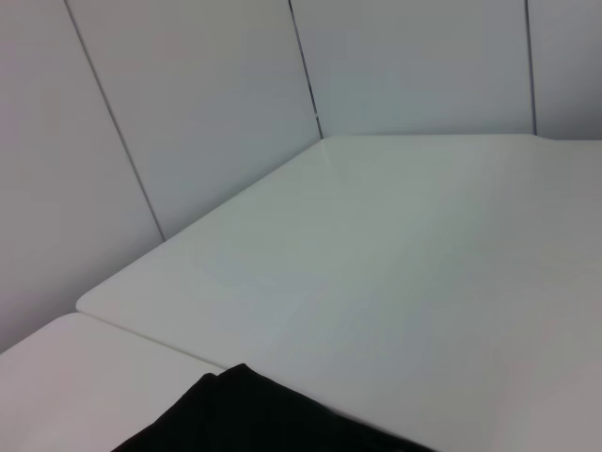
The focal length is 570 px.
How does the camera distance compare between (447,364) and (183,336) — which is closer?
(447,364)

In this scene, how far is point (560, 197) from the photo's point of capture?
0.68m

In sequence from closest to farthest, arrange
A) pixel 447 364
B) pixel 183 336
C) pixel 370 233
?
pixel 447 364 → pixel 183 336 → pixel 370 233

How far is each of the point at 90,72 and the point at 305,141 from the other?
1.412 feet

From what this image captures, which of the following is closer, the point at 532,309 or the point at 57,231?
the point at 532,309

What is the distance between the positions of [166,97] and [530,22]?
1.733 ft

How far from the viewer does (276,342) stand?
22.40 inches

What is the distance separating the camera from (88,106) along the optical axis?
0.78 m

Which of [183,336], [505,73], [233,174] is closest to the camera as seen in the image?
[183,336]

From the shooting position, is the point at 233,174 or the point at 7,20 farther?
the point at 233,174

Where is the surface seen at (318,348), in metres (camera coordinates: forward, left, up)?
(0.542, -0.011, -0.115)

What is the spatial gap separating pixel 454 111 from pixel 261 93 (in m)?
0.33

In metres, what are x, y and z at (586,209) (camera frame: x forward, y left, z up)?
(0.644, -0.313, 0.020)

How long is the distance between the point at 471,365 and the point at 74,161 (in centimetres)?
58.2

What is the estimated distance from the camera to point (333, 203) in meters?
0.83

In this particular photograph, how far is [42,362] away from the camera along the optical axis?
0.66 metres

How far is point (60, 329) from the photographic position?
28.13 inches

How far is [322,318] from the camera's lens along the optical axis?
0.58m

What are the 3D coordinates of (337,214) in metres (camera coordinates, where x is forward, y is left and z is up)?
(0.801, -0.043, 0.019)

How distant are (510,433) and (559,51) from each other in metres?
0.58

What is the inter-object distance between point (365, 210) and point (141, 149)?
34.3 cm

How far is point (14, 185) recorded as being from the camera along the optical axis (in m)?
0.73

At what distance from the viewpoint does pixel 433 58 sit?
90.1 cm
